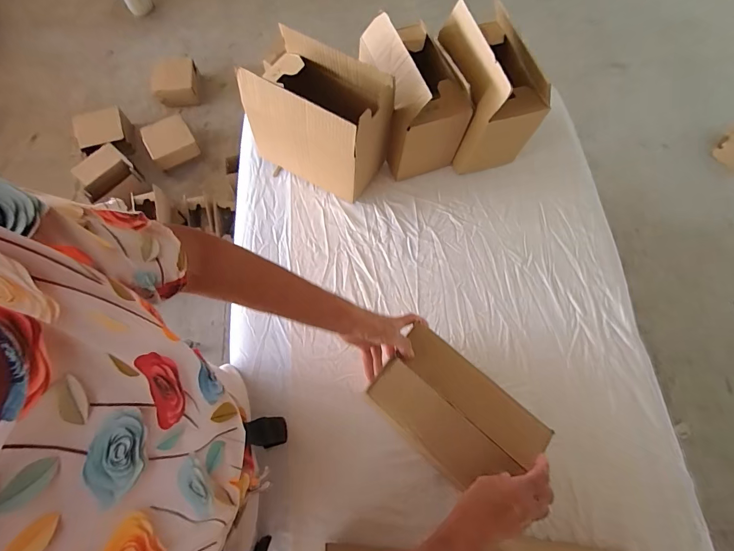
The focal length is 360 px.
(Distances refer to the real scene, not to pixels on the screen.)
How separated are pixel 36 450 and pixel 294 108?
0.543 m

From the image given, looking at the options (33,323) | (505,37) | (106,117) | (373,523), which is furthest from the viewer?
(106,117)

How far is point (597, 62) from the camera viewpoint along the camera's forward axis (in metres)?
1.938

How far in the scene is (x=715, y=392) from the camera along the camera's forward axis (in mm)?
1359

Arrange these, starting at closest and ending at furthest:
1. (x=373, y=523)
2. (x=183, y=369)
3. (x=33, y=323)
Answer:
1. (x=33, y=323)
2. (x=183, y=369)
3. (x=373, y=523)

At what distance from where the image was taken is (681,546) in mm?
589

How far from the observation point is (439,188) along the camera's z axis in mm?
782

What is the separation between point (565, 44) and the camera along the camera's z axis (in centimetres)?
193.6

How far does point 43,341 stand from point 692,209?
2.179 m

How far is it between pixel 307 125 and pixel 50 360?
50.9 centimetres

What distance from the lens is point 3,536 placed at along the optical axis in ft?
0.463

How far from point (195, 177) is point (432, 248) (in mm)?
1164

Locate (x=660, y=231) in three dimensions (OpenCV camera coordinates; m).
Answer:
(1.280, -0.193, 1.579)

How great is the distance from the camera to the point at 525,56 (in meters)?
0.629

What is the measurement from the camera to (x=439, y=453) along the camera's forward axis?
47.6cm

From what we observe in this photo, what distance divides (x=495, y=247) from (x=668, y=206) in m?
1.398

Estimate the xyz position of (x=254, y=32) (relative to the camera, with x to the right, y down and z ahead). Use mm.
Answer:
(-551, -1194, 1779)

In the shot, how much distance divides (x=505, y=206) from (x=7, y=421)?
797mm

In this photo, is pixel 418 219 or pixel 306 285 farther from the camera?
pixel 418 219

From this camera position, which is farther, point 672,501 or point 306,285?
point 672,501

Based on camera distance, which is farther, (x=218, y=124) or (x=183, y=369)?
(x=218, y=124)

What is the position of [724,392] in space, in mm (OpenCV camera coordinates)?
(1343, 440, 1359)

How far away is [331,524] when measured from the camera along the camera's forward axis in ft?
1.873
